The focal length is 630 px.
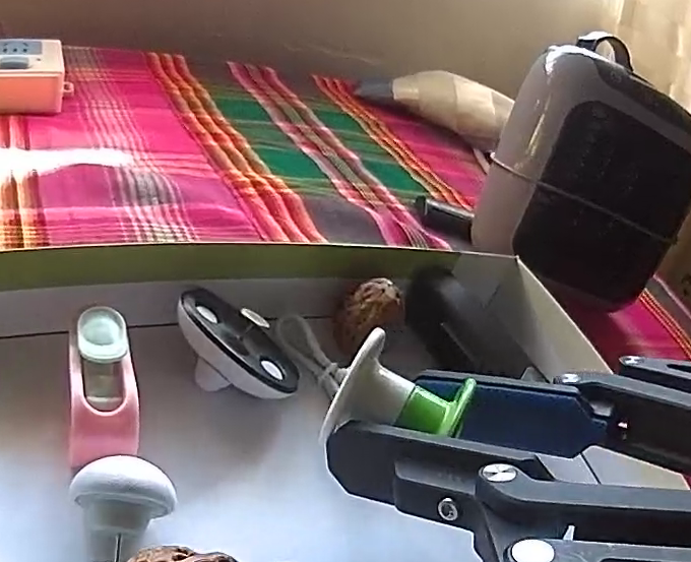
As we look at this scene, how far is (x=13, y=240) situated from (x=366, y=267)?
13.5 centimetres

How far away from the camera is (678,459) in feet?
0.472

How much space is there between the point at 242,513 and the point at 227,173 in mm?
203

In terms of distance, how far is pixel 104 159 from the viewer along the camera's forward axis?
0.956ft

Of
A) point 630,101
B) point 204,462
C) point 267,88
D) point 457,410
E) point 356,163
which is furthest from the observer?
point 267,88

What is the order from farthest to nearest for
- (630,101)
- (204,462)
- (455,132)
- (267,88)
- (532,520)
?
(455,132), (267,88), (630,101), (204,462), (532,520)

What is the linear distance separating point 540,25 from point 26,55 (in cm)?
53.4

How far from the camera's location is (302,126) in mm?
416

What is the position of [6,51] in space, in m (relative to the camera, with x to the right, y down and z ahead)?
(-0.190, -0.150, 0.322)

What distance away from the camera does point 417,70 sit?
0.626m

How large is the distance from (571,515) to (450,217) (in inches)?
10.49

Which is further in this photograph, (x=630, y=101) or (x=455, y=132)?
(x=455, y=132)

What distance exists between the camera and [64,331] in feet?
0.615

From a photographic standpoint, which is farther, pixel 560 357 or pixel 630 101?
pixel 630 101

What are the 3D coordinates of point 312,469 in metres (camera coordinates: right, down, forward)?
(-0.009, 0.056, 0.183)

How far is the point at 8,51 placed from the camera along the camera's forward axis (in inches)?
12.72

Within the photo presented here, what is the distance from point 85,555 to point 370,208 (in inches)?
9.63

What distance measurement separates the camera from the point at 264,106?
42.6 centimetres

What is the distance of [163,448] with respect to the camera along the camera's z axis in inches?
6.60

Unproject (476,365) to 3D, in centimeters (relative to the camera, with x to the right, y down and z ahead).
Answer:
(4.8, 2.9, 22.6)

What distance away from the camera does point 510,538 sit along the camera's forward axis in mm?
103

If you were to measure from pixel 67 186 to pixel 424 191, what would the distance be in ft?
0.724
